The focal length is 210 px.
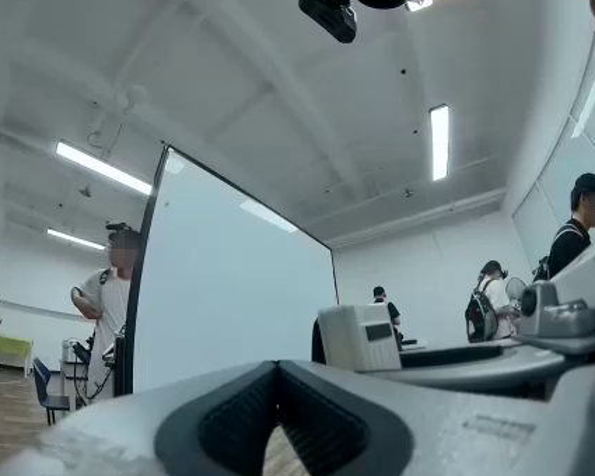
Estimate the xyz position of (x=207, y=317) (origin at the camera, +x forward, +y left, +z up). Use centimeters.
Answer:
(56.7, 26.4, -23.7)

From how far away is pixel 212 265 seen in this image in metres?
0.626

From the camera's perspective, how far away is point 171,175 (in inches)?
22.19

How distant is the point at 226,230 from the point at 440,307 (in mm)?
4008

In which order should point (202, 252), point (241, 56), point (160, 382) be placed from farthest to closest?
point (241, 56) → point (202, 252) → point (160, 382)

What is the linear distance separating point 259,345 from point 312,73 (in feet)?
8.259

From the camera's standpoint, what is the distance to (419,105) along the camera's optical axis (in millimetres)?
2274

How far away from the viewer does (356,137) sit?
2.678 metres

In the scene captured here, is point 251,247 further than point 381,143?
No

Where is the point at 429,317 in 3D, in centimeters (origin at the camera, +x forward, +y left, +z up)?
(336.2, -236.2, -135.8)

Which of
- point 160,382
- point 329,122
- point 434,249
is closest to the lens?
point 160,382

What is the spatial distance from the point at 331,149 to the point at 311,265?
7.047 ft

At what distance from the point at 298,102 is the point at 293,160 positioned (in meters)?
0.866

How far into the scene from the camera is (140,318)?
39.6 cm

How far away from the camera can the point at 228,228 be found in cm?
72.5

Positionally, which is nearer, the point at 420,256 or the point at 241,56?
the point at 241,56

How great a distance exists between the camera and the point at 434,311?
3.348 meters

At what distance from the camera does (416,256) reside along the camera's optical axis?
12.289 ft

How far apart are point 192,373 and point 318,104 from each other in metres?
2.702

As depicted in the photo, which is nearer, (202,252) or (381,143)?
(202,252)

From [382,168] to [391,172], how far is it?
191 millimetres

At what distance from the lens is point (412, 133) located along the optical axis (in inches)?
103.14

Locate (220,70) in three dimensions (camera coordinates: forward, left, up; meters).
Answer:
(1.869, 0.773, 1.832)
